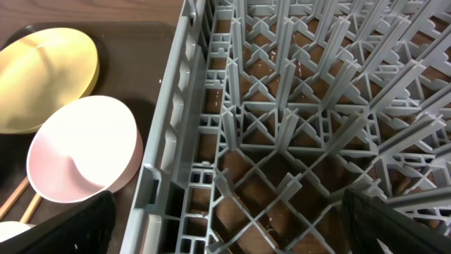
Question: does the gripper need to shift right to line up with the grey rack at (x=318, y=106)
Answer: yes

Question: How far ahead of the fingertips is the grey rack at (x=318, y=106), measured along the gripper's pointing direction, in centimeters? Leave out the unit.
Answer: 18.5

